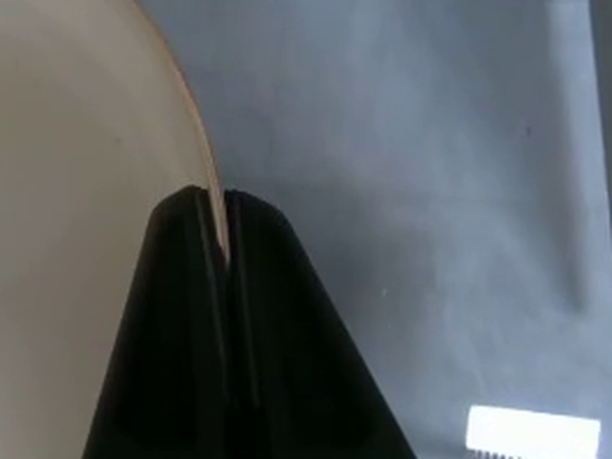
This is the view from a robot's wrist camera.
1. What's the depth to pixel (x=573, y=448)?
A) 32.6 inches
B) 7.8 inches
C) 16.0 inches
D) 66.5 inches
A
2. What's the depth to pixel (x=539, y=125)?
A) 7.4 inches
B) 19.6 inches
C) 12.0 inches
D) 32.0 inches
D
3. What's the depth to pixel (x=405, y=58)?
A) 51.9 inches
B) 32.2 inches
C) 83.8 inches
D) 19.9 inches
B
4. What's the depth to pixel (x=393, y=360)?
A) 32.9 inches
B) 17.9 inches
A
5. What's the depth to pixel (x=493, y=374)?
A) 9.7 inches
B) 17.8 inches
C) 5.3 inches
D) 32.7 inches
D
